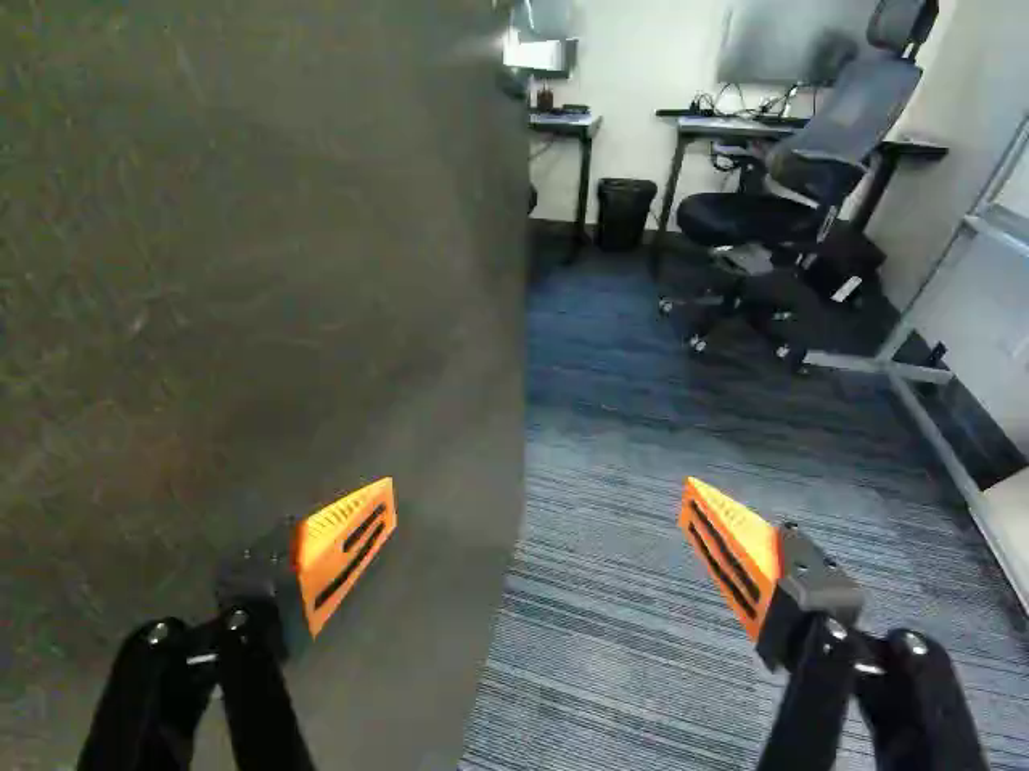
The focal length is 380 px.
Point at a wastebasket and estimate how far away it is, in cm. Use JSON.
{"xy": [626, 214], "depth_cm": 244.1}
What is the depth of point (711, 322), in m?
1.790
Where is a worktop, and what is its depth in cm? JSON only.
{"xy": [732, 127], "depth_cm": 178.5}
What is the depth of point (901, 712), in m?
0.090
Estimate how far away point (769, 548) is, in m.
0.131
